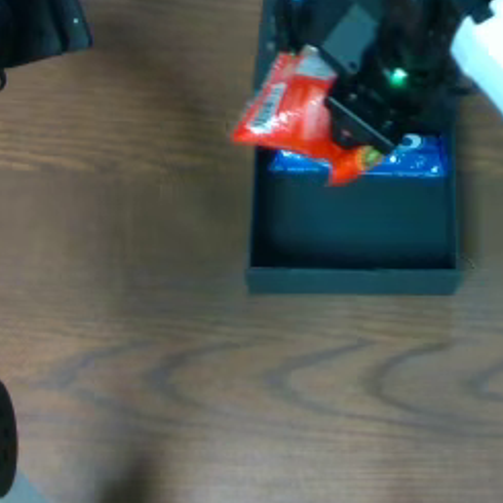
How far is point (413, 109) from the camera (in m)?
0.68
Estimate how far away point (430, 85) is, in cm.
64.7
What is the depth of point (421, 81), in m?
0.64
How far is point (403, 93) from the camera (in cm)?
65.5
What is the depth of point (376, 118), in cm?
66.4
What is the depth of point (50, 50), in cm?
72.1
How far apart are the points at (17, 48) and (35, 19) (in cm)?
2.6
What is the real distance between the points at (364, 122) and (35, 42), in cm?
26.8
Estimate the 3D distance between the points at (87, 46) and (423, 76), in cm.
28.3
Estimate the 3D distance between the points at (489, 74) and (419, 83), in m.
0.12
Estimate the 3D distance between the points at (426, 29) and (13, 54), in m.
0.35
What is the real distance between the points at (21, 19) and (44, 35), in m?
0.02
